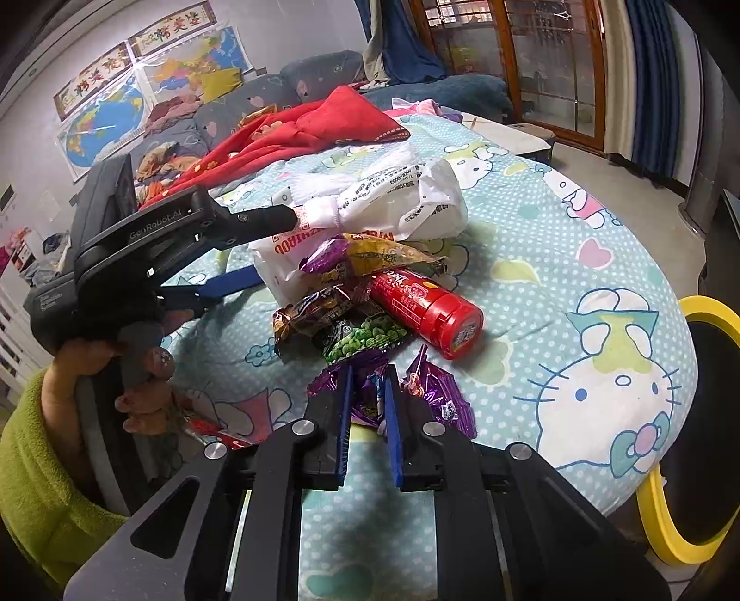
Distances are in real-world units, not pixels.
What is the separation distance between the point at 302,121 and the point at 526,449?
0.57 m

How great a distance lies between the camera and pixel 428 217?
6.17 inches

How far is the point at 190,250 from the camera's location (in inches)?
4.90

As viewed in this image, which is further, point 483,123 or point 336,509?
point 483,123

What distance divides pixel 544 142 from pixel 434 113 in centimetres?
35.1

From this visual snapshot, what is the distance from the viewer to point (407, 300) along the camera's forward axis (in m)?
0.14

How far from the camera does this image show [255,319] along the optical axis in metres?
0.20

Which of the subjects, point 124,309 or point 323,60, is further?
point 323,60

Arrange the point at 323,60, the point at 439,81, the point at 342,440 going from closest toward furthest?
1. the point at 342,440
2. the point at 439,81
3. the point at 323,60

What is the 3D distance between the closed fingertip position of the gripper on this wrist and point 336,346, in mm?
30

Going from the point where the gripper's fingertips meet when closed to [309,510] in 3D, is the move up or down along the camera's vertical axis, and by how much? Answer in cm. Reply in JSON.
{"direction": "down", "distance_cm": 5.6}

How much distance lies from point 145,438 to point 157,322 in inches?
2.56

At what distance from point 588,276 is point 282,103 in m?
2.77

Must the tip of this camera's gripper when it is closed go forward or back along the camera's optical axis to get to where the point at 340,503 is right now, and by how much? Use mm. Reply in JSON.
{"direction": "back", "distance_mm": 29}

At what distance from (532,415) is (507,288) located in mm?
80

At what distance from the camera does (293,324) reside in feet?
0.52

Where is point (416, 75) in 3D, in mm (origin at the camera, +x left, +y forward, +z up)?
(-390, 1701, 1819)

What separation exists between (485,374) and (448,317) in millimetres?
37

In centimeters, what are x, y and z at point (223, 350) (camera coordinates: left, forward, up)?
(10.7, 19.0, -3.5)

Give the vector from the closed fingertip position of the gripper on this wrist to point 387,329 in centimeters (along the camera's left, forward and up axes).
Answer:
(-1.0, 2.4, 2.2)

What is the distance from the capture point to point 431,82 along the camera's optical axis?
1505 mm

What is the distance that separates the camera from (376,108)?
386 millimetres

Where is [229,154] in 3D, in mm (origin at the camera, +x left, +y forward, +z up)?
(332, 554, 358)

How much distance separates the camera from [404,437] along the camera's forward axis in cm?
7.5

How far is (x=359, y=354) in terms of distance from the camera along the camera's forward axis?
0.13 metres

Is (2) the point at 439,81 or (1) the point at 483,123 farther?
(2) the point at 439,81

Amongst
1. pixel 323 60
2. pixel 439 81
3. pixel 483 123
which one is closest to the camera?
pixel 483 123
